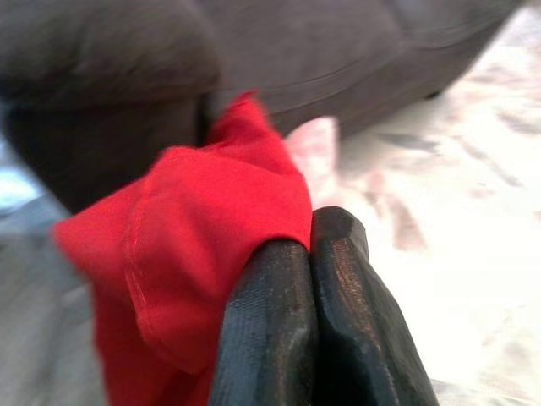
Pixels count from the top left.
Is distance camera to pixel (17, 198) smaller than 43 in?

yes

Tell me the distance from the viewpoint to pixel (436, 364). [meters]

The camera is 0.745 m from pixel (436, 364).

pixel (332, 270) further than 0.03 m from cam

yes

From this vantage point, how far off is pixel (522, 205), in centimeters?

106.6 cm, roughly.

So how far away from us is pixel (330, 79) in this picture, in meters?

It's 0.617 m away.

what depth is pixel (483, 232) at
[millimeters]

Close to 971 mm.

